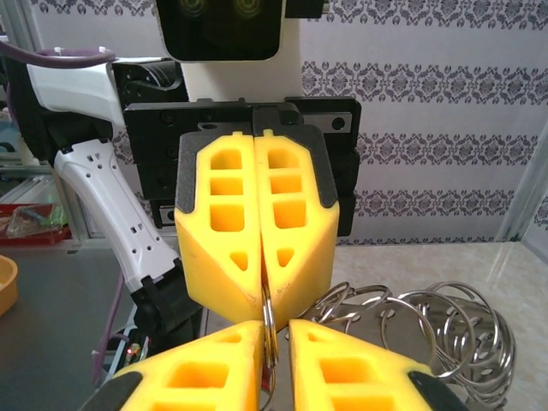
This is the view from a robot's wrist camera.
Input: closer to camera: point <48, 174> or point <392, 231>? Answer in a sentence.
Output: In the comparison between point <48, 174> and point <392, 231>, the closer to the camera is point <392, 231>.
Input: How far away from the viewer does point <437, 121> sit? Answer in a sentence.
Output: The z-distance from the camera to point <437, 121> is 69.2 cm.
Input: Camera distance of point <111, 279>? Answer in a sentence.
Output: The camera is separated from point <111, 279> by 63.1 cm.
